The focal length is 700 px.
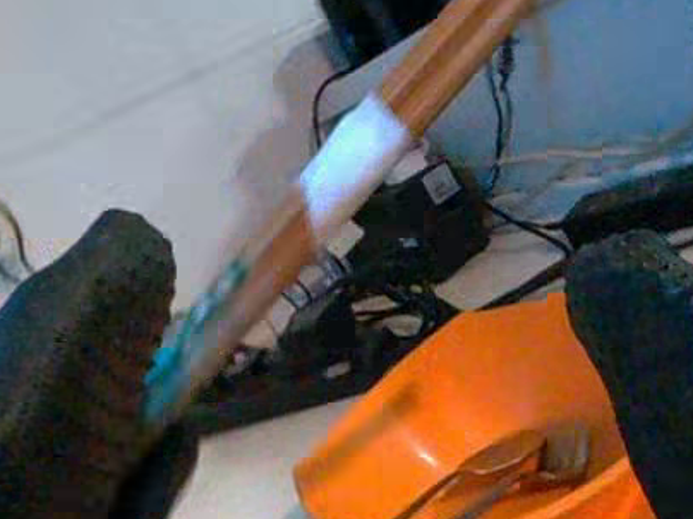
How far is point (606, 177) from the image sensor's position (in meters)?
0.606

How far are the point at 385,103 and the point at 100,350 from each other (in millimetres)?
69

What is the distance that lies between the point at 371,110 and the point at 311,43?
0.822 meters

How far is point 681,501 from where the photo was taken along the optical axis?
8.0 centimetres

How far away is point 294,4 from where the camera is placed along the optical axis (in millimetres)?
889

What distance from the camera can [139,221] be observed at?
0.095 meters

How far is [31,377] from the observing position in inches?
2.51

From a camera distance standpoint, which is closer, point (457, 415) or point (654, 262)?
point (654, 262)

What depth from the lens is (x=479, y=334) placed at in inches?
16.18

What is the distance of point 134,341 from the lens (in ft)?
0.278

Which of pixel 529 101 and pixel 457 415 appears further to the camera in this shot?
pixel 529 101

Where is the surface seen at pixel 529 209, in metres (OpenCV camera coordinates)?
(0.183, -0.051, 0.689)

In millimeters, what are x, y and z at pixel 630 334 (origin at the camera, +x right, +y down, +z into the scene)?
(36, 9, 88)

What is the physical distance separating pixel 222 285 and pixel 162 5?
2.578 feet

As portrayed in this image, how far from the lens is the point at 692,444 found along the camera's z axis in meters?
0.076

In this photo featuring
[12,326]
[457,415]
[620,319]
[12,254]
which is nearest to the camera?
[12,326]

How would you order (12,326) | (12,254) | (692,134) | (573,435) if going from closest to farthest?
(12,326) < (573,435) < (692,134) < (12,254)

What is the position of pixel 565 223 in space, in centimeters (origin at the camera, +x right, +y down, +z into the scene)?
(18.8, -3.2, 59.1)

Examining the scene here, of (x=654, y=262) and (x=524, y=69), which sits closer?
(x=654, y=262)

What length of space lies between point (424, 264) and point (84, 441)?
635 millimetres

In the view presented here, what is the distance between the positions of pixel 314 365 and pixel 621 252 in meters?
0.516

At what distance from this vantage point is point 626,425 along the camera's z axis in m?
0.091
